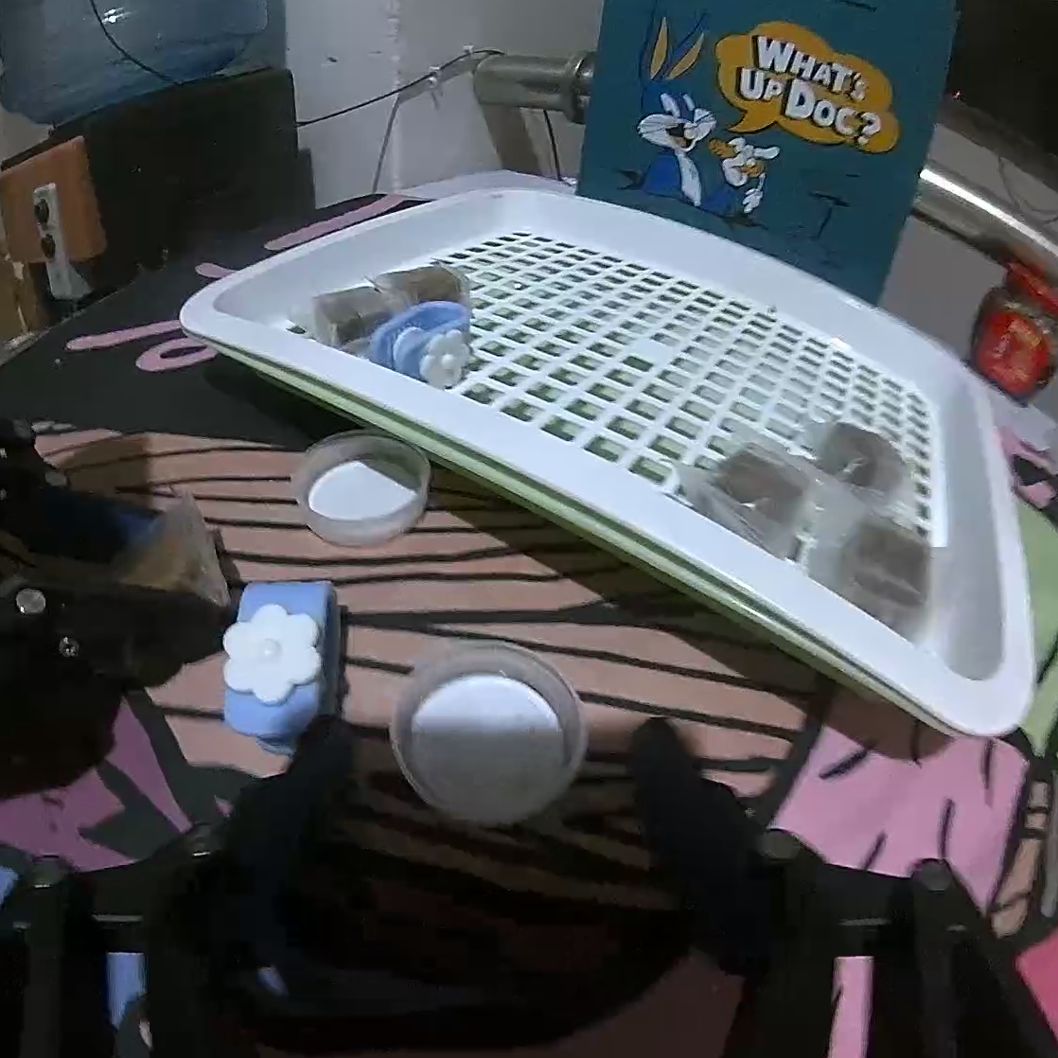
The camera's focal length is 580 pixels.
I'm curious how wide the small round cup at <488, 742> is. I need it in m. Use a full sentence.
The real-world width of the small round cup at <488, 742> is close to 0.044 m.
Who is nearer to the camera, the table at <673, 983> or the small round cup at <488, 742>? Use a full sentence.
Comparing the table at <673, 983> with the small round cup at <488, 742>, the nearer to the camera is the table.
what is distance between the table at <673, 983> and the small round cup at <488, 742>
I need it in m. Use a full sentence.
The table at <673, 983> and the small round cup at <488, 742> are 0.069 m apart.
